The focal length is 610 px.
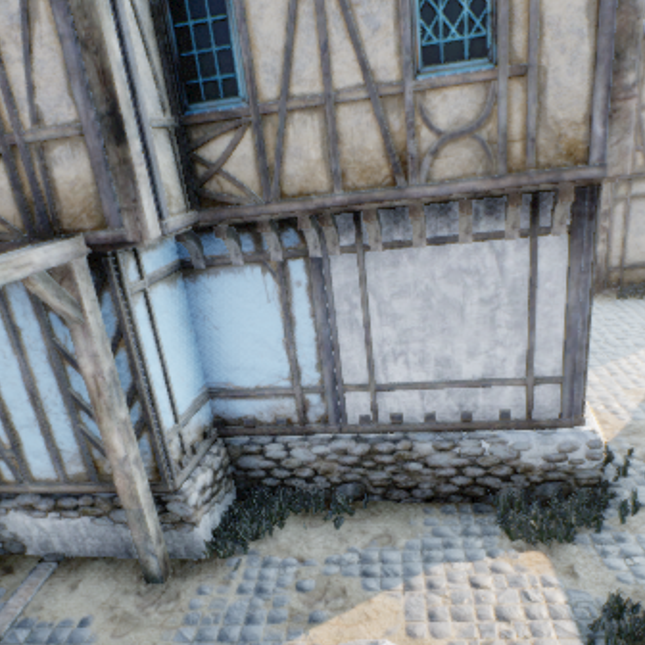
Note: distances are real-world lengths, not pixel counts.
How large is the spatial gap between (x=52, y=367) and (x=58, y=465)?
4.34 feet

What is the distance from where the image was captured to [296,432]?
8.47 metres

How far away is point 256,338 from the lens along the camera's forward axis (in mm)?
8252

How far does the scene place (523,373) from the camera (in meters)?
7.71

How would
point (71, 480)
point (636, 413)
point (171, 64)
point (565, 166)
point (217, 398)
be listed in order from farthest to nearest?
1. point (636, 413)
2. point (217, 398)
3. point (71, 480)
4. point (171, 64)
5. point (565, 166)

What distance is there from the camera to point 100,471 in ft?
24.4

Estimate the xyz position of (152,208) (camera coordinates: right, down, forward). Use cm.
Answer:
(-169, -106, 637)

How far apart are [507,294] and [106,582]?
6.08 metres

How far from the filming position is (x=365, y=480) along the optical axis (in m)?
8.30

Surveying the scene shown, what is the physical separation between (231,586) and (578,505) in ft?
14.3

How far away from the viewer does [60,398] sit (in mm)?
7233

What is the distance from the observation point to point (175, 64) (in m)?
6.94

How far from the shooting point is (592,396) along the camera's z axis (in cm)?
1092

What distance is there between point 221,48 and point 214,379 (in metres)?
3.93

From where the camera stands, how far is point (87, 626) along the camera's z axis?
6.49 metres

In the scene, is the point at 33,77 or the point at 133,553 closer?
the point at 33,77

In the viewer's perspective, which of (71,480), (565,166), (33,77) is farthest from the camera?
(71,480)

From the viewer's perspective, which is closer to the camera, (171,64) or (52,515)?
(171,64)

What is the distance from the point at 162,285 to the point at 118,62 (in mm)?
2457

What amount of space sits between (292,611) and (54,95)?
5634mm

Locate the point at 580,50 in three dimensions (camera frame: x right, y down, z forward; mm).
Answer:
(2357, -2395, 6219)

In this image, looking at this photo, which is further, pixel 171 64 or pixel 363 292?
pixel 363 292

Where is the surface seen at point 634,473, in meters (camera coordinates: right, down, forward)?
(4.33, 2.13, 8.33)
